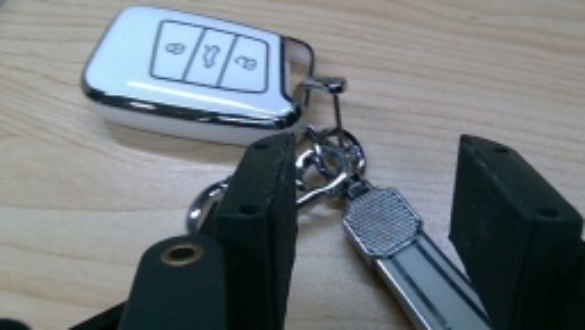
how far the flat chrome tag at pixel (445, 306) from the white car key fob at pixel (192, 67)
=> 9.3 centimeters
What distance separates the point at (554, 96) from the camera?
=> 14.7 centimeters
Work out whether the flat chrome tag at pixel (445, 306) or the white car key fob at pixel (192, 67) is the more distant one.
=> the white car key fob
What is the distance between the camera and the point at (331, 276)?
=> 12.8 centimeters
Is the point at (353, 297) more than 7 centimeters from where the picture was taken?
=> yes
